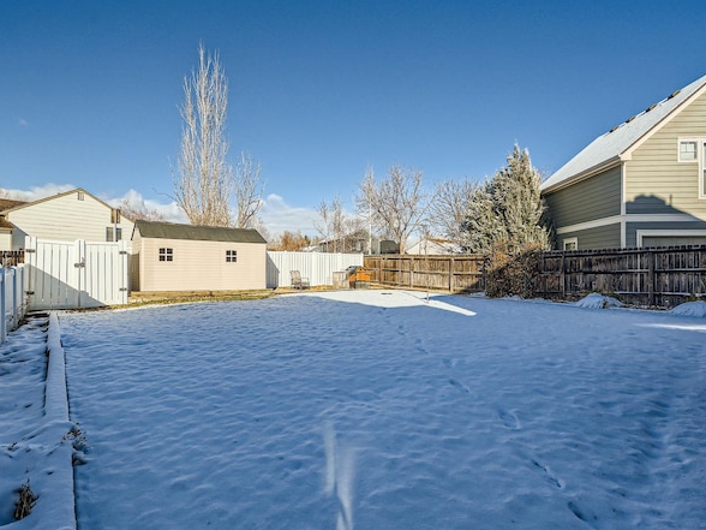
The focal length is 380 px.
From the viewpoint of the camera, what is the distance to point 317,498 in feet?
6.26

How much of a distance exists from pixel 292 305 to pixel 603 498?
9.48 m

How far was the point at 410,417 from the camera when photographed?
2939 millimetres

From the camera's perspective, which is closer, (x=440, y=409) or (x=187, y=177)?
(x=440, y=409)

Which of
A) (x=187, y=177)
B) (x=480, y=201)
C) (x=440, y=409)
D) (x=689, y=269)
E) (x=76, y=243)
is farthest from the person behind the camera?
(x=187, y=177)

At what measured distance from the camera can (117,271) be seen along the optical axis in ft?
36.8

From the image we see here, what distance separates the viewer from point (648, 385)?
3622 millimetres

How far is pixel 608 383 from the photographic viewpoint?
3.68m

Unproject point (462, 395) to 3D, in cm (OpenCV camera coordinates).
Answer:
(100, 119, 340)

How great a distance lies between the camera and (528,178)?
52.3 ft

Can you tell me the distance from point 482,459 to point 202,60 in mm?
27440

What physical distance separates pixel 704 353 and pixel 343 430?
495 centimetres

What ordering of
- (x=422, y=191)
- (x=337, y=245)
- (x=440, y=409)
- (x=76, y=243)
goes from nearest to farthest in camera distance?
1. (x=440, y=409)
2. (x=76, y=243)
3. (x=422, y=191)
4. (x=337, y=245)

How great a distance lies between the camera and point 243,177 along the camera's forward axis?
27015mm

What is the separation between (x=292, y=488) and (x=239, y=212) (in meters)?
27.0

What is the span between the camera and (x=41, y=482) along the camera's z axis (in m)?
1.97

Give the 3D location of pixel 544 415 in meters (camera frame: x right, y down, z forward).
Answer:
(1.52, 1.19, 2.95)

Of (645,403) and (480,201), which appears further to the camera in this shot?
(480,201)

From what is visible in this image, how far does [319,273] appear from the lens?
2209cm

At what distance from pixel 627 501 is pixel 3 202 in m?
32.3

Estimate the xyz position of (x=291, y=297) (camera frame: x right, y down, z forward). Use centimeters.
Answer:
(-224, 118, 1367)

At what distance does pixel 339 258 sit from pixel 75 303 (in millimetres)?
13902

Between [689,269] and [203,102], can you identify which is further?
[203,102]
